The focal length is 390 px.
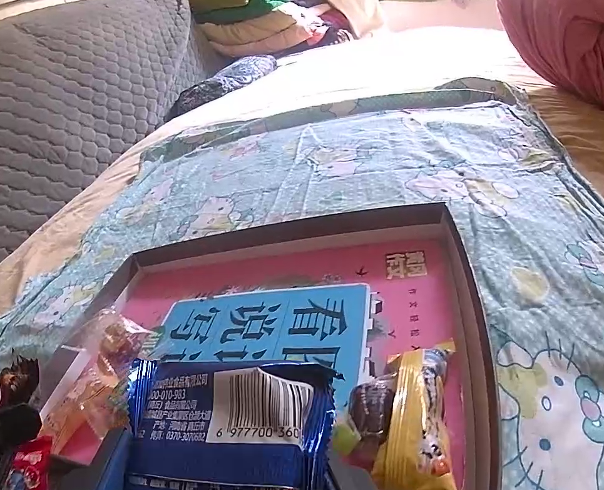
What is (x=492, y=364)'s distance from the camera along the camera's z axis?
0.156m

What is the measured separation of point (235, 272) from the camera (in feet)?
1.089

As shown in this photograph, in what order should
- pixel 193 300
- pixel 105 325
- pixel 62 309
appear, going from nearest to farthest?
pixel 105 325
pixel 193 300
pixel 62 309

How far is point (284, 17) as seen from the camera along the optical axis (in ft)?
5.220

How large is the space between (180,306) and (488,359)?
0.245 m

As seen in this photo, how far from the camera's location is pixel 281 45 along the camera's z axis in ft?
5.426

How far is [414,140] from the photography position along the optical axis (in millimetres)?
478

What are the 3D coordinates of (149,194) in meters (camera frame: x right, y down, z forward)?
(-0.240, -0.090, 0.588)

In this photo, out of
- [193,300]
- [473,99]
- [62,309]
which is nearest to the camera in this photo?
[193,300]

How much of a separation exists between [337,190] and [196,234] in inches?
6.39

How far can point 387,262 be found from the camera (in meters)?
0.289

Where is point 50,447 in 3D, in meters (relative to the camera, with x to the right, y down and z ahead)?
(-0.143, 0.113, 0.164)

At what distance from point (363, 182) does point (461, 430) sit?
296 mm

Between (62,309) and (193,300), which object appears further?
(62,309)

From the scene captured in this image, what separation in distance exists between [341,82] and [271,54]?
3.254 ft

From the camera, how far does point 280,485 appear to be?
0.079m

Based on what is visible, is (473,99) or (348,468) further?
(473,99)

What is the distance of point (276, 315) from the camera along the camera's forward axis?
0.879 feet

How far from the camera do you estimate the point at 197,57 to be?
1487 millimetres

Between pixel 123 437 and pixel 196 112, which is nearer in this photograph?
pixel 123 437

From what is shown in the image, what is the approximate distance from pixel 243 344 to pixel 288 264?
0.090 meters

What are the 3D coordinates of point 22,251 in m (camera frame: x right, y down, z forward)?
(-0.477, -0.013, 0.545)

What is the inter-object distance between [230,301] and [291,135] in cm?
37.7
